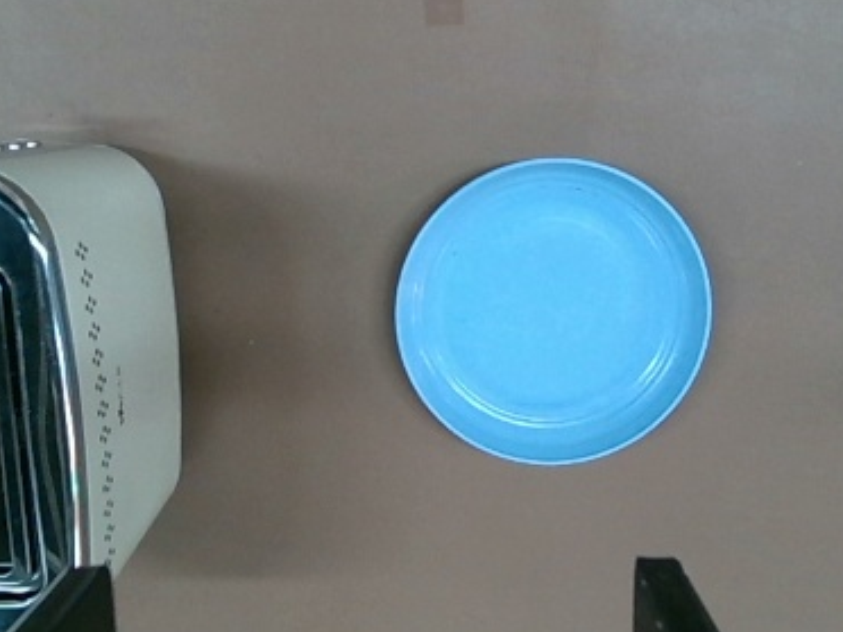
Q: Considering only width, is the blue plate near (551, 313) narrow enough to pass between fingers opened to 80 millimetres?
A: Nope
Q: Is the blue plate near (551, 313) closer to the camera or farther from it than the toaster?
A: Farther
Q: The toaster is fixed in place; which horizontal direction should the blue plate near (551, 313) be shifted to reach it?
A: Left
